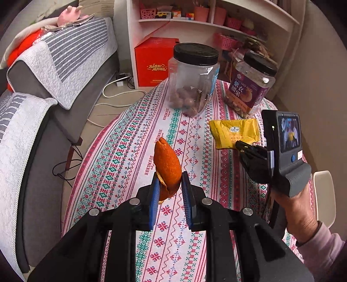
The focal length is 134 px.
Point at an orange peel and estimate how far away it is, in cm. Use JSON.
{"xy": [167, 164], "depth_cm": 10.5}
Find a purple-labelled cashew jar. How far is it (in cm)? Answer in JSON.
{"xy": [251, 84], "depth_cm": 25.2}
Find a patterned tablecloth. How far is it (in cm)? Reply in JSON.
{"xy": [130, 134], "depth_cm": 29.1}
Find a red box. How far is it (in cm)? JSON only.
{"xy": [153, 60], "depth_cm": 68.2}
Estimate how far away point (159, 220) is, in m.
0.192
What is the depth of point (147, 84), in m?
0.818
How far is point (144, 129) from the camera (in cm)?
30.2
